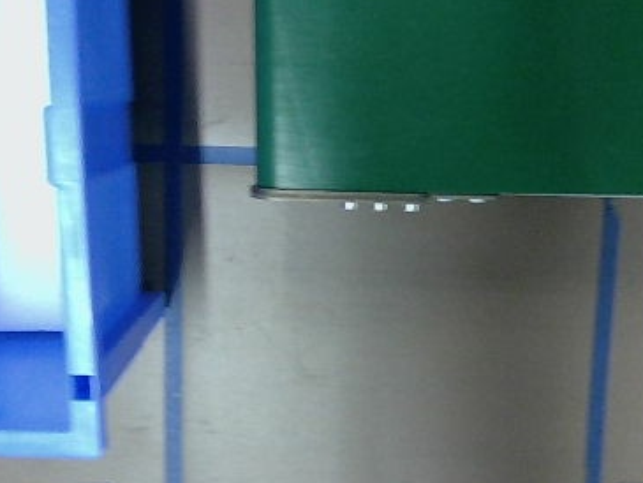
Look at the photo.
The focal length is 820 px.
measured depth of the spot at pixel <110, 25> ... 37.5 cm
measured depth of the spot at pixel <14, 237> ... 41.9 cm
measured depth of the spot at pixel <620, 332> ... 45.8 cm
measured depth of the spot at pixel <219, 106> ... 43.5 cm
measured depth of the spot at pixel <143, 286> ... 45.4 cm
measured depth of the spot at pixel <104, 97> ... 37.1 cm
